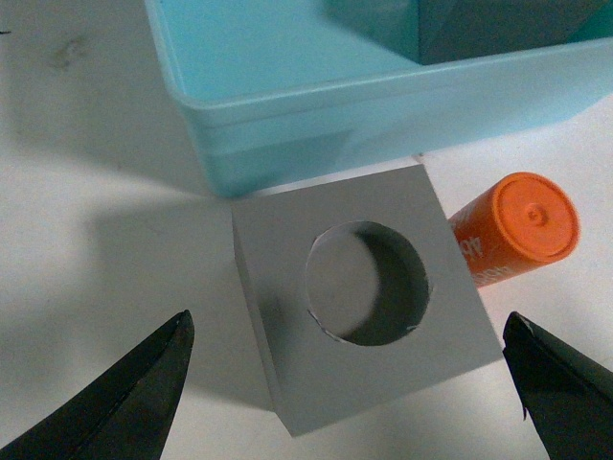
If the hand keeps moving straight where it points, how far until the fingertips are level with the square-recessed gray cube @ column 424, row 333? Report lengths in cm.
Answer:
3.0 cm
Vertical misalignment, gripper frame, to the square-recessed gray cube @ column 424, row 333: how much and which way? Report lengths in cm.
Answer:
Down by 3.6 cm
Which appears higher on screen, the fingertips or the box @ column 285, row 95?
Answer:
The box @ column 285, row 95
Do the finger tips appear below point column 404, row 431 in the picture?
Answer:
No
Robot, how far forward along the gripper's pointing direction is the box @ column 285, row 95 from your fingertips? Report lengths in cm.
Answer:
7.8 cm
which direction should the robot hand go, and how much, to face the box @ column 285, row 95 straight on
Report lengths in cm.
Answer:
Left by 1.7 cm, up by 4.2 cm
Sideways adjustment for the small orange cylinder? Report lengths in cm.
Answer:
Right by 8.9 cm
